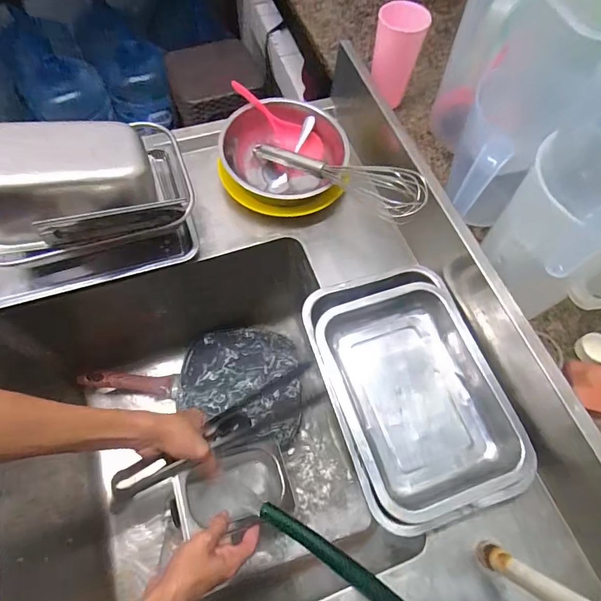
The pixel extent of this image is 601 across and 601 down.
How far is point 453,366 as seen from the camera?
21.57 inches

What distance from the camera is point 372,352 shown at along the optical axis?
0.55 m

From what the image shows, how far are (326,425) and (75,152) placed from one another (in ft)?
2.05

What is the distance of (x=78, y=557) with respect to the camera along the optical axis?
0.68 meters

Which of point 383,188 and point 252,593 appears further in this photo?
point 252,593

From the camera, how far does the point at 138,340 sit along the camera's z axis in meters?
0.78

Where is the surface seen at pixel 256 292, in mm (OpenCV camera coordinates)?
(-92, -16, 826)

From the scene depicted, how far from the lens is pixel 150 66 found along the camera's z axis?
147.5 centimetres

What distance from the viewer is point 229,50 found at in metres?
1.36

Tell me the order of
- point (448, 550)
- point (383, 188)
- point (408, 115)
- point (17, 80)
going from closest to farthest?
point (448, 550), point (383, 188), point (408, 115), point (17, 80)

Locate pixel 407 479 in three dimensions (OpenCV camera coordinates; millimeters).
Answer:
(127, 212, 471)

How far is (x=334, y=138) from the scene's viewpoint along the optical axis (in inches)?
27.28

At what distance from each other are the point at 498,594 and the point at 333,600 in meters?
0.17

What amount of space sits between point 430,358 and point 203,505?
1.275 feet

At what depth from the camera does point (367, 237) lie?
2.164 ft

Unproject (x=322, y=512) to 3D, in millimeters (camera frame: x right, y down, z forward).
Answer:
(39, 386, 724)

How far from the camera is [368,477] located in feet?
1.48

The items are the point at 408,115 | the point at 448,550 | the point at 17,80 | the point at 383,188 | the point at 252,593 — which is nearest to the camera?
the point at 448,550

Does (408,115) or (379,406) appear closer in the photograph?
(379,406)

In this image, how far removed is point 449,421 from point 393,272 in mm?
214

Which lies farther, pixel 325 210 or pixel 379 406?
pixel 325 210

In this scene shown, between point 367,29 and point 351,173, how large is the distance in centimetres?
49.2

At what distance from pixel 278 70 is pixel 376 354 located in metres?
1.02
